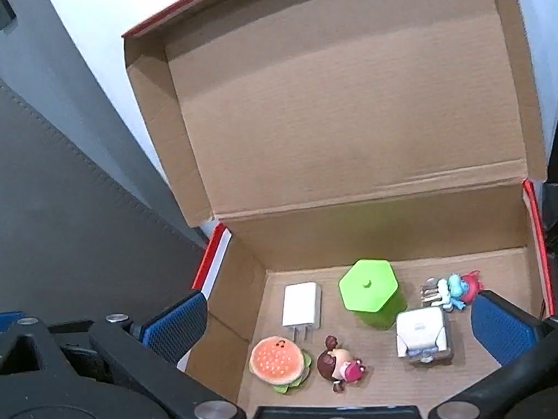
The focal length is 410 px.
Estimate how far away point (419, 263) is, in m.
0.413
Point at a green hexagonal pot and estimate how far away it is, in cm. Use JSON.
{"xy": [371, 294], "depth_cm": 35.7}
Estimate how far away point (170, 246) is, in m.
0.416
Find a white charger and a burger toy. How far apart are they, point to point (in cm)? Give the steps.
White charger: at (302, 305), depth ≈ 41.1 cm
Burger toy: at (277, 363), depth ≈ 36.5 cm
Offset in the image plane ≈ 5.1 cm
Depth offset = 41.1 - 36.5 = 4.6 cm
Straight-line distance = √(offset in the image plane² + depth offset²) = √(5.1² + 4.6²) = 6.9 cm
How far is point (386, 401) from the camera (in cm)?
33.3
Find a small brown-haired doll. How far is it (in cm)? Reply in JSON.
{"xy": [341, 366], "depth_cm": 34.5}
